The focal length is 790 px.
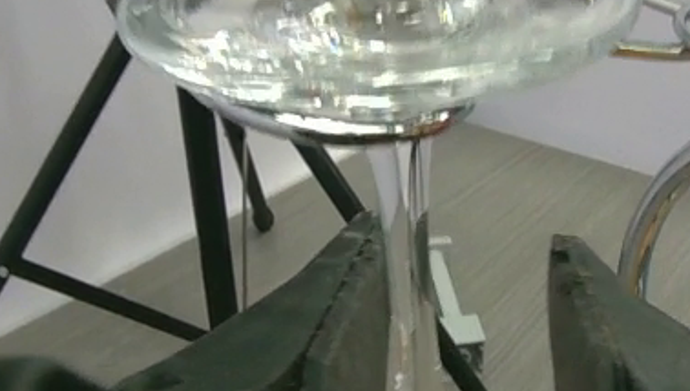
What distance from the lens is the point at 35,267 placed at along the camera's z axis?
0.466m

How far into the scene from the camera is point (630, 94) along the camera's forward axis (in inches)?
31.60

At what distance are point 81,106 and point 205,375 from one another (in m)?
0.376

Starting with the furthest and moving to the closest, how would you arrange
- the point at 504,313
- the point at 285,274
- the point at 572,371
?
the point at 285,274 > the point at 504,313 > the point at 572,371

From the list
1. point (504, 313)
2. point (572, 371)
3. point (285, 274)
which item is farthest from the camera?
point (285, 274)

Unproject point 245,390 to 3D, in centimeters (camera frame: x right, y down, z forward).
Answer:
(-0.8, 1.7, 7.5)

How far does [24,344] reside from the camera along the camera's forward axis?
610 millimetres

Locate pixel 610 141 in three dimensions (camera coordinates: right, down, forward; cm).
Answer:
(29.5, -5.9, 83.9)

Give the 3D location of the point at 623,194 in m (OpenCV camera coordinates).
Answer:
(0.276, 0.000, 0.748)

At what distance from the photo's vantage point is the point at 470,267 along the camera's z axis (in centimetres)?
65.4

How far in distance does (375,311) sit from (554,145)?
0.812 m

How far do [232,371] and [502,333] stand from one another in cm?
51.8

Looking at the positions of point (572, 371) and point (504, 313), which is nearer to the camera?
point (572, 371)

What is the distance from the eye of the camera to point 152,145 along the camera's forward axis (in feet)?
2.285

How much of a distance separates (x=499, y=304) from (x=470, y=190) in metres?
0.190

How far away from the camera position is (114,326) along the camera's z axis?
2.039 ft

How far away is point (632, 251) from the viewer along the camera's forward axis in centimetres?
20.8

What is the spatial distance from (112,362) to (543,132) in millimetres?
529

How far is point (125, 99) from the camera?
665 mm

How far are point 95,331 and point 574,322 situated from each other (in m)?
0.556

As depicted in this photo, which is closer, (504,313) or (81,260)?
(504,313)

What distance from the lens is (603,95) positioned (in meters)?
0.825
